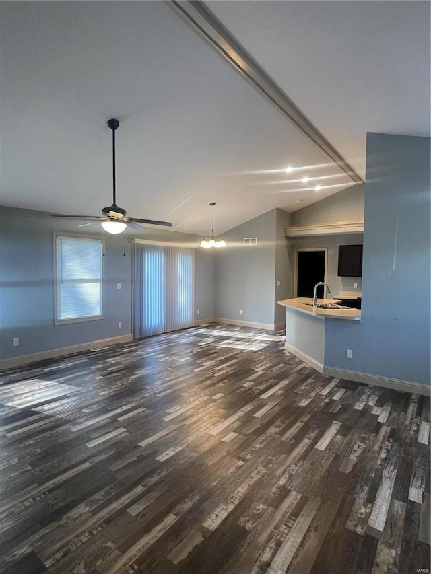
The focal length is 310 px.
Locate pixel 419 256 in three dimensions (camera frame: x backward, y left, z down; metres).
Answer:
(-3.80, -2.51, -0.38)

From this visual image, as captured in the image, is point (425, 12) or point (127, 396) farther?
point (127, 396)

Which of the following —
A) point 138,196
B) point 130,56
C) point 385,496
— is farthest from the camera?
point 138,196

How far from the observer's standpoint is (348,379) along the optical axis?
4.28 metres

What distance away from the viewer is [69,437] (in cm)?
281

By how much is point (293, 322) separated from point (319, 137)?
3.09 meters

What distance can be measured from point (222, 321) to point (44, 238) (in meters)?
5.23

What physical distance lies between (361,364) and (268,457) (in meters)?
2.33

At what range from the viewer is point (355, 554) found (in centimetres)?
167

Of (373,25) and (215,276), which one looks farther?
(215,276)

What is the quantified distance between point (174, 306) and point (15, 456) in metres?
5.43

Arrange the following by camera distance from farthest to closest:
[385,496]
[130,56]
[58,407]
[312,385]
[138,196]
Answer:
1. [138,196]
2. [312,385]
3. [58,407]
4. [130,56]
5. [385,496]

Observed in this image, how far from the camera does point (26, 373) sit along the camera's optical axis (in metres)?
4.58

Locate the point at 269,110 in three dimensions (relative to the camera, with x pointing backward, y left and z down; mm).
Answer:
(-3705, -641, -2112)

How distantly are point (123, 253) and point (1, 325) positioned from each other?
8.63 ft

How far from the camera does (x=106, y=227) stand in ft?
10.8

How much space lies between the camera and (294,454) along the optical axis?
101 inches

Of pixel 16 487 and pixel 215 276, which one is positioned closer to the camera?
pixel 16 487

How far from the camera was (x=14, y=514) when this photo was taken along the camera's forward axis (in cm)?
193

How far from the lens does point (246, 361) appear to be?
5.23 metres

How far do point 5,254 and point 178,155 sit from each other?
3.03 metres

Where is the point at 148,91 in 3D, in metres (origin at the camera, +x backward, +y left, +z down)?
(-3.06, 0.66, -1.93)

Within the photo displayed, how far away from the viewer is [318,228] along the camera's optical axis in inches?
295
